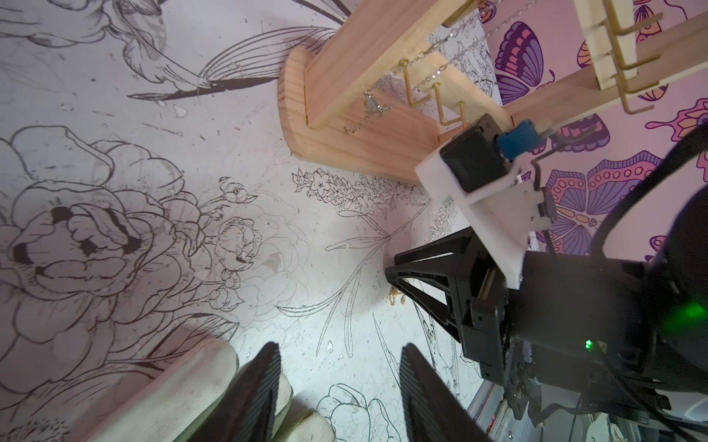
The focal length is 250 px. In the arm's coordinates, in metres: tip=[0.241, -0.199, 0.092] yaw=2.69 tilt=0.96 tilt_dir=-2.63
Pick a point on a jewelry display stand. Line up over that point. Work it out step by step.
Jewelry display stand: at (344, 69)
Going straight down, the gripper lands at: (260, 330)
Gap right in the image ≈ 0.021 m
Gap up in the image ≈ 0.158 m
Image right, in the arm's axes = (cos(yaw), sin(yaw)) = (cos(2.69), sin(2.69)) = (-0.900, 0.436)
Image up, in the arm's axes = (-sin(yaw), cos(yaw)) = (-0.436, -0.900)
Move = gap right * image right + gap up * image up = 0.021 * (-0.900, 0.436) + 0.158 * (-0.436, -0.900) = (-0.088, -0.133) m
Goal = tip + move = (0.241, -0.199) + (-0.088, -0.133) = (0.153, -0.332) m
Distance to move = sqrt((-0.088)^2 + (-0.133)^2) = 0.159 m
Already lined up (within 0.02 m)? 0.159 >= 0.02, so no
